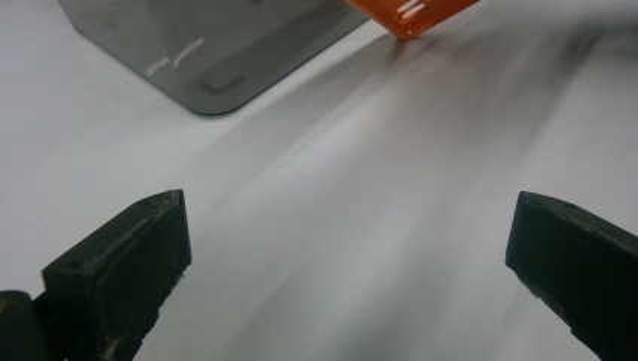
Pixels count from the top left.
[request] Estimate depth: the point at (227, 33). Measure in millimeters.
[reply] Estimated at 234 millimeters.
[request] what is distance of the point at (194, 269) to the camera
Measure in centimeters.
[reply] I'd say 13.7 centimeters.
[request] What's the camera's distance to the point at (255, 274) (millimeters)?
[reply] About 137 millimeters from the camera.
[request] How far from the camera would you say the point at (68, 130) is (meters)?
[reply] Looks like 0.180 meters.
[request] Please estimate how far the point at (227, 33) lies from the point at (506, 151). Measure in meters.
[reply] They're about 0.198 meters apart.
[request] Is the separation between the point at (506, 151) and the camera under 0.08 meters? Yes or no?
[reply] no
